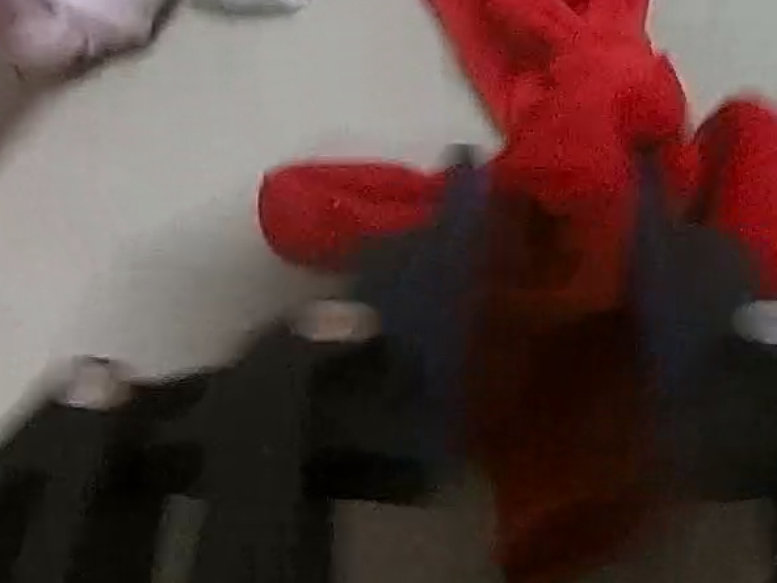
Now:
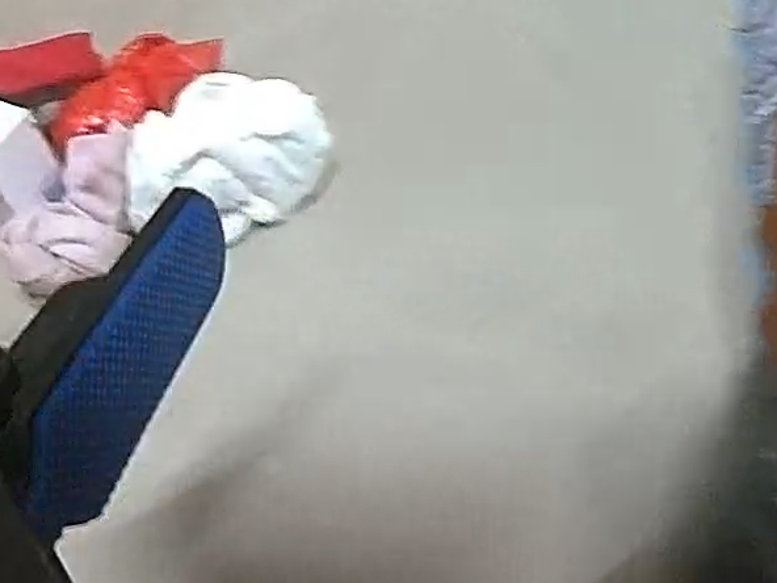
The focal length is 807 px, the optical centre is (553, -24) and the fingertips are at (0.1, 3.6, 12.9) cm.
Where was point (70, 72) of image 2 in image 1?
out of view
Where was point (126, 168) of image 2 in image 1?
out of view
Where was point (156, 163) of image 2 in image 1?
out of view
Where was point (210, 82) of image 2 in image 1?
out of view
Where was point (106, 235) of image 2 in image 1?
out of view
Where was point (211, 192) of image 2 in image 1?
out of view
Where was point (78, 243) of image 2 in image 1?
out of view
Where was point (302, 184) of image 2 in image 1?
out of view
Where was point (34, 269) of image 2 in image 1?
[14, 27]
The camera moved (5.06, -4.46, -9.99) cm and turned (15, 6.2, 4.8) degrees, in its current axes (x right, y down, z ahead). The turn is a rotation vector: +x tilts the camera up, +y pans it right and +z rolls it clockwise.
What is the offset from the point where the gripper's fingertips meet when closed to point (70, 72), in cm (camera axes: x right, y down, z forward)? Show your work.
Match in image 1: out of view, so can't triangulate
Depth by eye: about 29.9 cm
Right of the camera: about -20.7 cm
Down from the camera: about 4.1 cm
From the fingertips = (right, down, depth) - fingertips = (-20.7, 4.1, 29.9) - (0.1, 3.6, 12.9) = (-20.8, 0.5, 17.0) cm
Would closing now pinch that exact spot? no
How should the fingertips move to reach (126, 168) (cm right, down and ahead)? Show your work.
Match in image 1: out of view, so can't triangulate
Depth by eye: about 25.1 cm
Right of the camera: about -15.1 cm
Down from the camera: about 6.8 cm
From the fingertips = (right, down, depth) - fingertips = (-15.1, 6.8, 25.1) - (0.1, 3.6, 12.9) = (-15.2, 3.2, 12.2) cm
Would closing now pinch that exact spot? no
